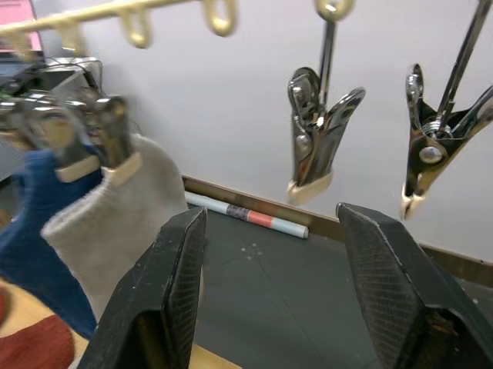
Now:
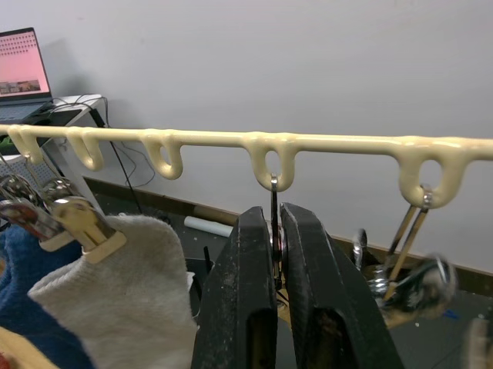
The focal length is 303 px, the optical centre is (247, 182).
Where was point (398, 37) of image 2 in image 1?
[399, 15]
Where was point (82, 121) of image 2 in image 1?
[75, 82]
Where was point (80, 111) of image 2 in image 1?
[73, 72]
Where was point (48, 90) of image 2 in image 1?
[41, 49]
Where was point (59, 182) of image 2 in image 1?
moved
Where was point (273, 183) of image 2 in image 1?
moved
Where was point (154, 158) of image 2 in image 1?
moved
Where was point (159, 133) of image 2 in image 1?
moved
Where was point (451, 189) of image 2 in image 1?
moved
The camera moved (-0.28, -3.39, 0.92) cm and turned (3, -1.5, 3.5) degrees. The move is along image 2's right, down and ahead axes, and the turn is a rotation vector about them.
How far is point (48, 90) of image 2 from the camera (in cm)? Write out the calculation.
In image 1: (41, 49)
Lens distortion: small
With the camera's turn undone = (41, 49) rotated by (-3, 1.5, -3.5) degrees = (49, 82)
Parallax in y = 82 - 90 = -8 px, too small to triangulate
Depth by eye ≈ 100.7 cm
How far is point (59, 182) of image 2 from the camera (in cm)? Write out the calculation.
In image 1: it moved, so can't triangulate
Depth by eye ≈ 15.8 cm
